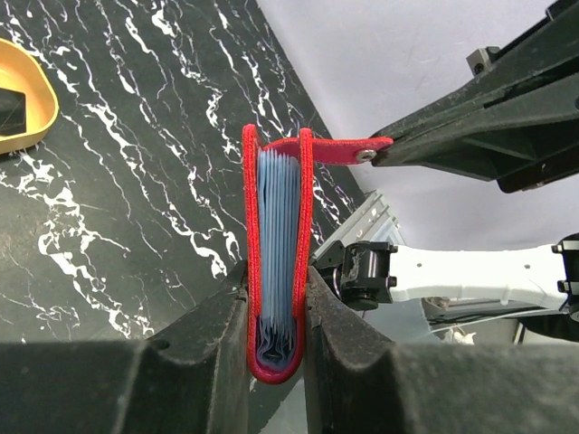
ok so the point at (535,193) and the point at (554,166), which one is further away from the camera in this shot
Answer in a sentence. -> Between the point at (535,193) and the point at (554,166), the more distant from the lens is the point at (535,193).
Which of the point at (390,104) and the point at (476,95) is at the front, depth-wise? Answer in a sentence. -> The point at (390,104) and the point at (476,95) differ in depth, and the closer of them is the point at (476,95).
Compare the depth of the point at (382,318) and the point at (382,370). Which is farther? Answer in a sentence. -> Depth comparison of the point at (382,318) and the point at (382,370): the farther is the point at (382,318).
